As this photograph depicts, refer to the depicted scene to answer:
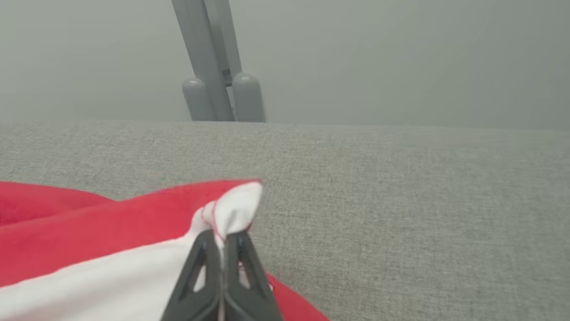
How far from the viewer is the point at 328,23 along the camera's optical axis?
452mm

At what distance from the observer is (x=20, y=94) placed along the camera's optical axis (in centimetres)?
62.6

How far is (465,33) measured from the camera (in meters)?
0.432

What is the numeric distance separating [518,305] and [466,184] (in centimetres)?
7.7

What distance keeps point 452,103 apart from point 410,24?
115mm

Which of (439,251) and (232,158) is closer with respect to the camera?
(439,251)

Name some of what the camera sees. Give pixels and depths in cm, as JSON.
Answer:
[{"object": "grey post", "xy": [198, 9], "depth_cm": 46.8}]

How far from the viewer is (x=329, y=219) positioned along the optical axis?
220 mm

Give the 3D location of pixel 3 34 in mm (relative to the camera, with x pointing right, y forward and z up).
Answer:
(-431, 534, 196)

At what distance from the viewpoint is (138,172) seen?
0.258 meters

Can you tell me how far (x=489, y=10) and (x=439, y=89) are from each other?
9.7 centimetres

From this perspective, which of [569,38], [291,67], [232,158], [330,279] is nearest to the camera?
[330,279]

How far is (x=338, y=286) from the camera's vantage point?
18.6 centimetres

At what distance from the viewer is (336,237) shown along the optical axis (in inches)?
8.25

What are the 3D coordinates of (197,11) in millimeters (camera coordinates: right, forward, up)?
(-107, 470, 183)

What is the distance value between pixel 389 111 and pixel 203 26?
25.8 cm

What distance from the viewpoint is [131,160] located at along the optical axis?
0.882 ft

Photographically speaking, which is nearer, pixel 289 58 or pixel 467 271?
pixel 467 271
